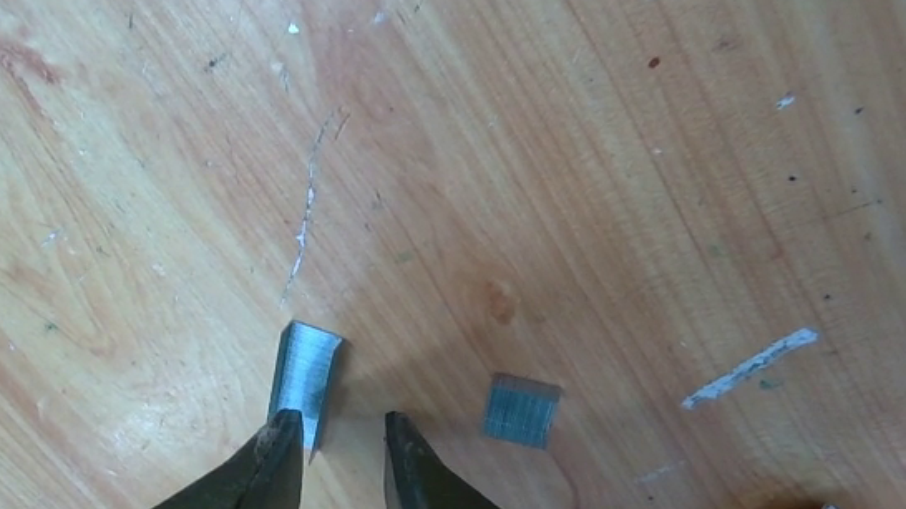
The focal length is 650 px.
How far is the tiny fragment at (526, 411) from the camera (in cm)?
13.6
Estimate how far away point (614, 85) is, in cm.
10.5
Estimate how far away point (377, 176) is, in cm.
12.4
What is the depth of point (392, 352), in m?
0.142
